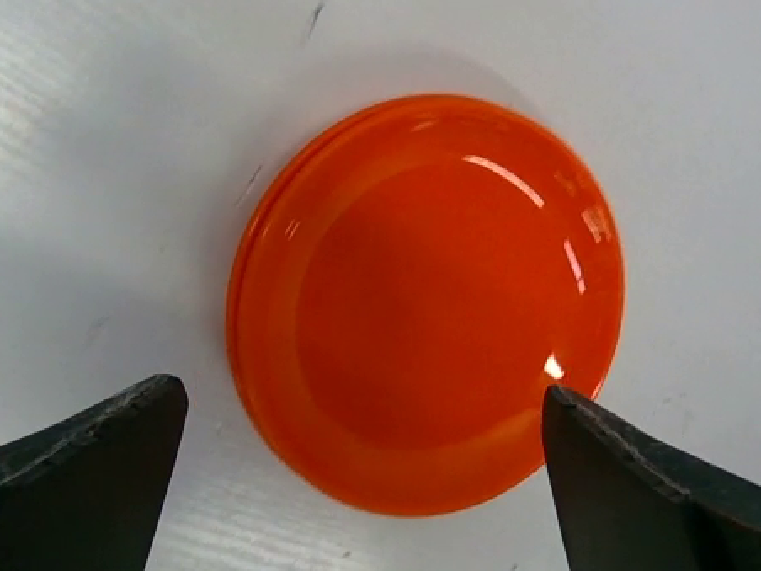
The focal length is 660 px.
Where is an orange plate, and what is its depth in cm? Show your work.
Position in the image: (428, 275)
Opposite edges: (296, 469), (551, 134)
Size in pixels = sqrt((551 - 296)**2 + (469 - 134)**2) = 421 px
Actual size ~ 15.3 cm
Distance from the camera = focal length * actual size / size in pixels = 660 * 15.3 / 421 = 24.0 cm
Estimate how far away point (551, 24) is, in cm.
25.0
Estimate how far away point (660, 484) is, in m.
0.088
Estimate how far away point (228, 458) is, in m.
0.239
